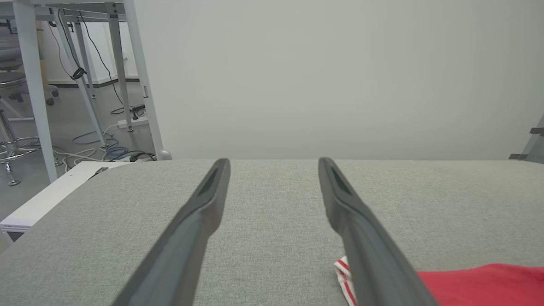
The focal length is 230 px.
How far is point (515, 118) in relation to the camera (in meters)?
0.650

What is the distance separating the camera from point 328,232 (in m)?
0.296

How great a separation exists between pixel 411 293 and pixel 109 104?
2.492 meters

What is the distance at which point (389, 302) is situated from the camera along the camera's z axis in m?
0.053

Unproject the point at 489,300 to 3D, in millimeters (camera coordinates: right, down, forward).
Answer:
(219, 149, 219)

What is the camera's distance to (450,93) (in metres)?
0.623

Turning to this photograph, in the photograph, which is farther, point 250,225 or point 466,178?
point 466,178

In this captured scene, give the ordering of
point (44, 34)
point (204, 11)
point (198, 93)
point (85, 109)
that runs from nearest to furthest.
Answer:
1. point (204, 11)
2. point (198, 93)
3. point (85, 109)
4. point (44, 34)

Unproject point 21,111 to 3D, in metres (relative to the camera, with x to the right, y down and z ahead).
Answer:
(-2.238, -0.367, 1.835)

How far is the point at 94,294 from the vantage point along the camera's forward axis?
0.219 metres

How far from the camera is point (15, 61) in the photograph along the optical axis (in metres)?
1.668

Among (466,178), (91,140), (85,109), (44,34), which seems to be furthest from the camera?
(44,34)

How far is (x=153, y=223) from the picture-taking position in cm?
30.4

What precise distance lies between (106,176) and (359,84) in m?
0.639

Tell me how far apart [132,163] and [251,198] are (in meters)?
0.313

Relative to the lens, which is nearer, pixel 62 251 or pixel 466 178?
pixel 62 251

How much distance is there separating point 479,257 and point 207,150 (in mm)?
675

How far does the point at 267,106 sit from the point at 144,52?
37.0 cm

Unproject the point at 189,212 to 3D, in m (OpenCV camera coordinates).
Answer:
(-0.027, 0.020, 0.074)

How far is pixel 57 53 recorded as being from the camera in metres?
2.228

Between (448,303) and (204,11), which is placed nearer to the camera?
(448,303)

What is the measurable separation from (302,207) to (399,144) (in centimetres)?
51.8

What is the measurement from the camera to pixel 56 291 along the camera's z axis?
220 mm
